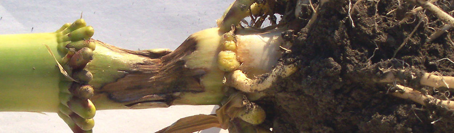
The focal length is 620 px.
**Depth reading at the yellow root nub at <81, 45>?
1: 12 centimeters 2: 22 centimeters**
2

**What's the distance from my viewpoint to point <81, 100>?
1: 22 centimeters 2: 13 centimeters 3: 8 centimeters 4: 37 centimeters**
1

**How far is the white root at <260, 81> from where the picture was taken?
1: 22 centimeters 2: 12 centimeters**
1

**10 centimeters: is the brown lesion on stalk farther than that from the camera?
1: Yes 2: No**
1

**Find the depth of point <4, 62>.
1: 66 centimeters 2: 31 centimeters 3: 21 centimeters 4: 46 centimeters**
3

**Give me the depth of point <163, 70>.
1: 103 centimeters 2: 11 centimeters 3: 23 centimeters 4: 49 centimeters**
3

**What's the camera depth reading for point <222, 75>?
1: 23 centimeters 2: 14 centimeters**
1

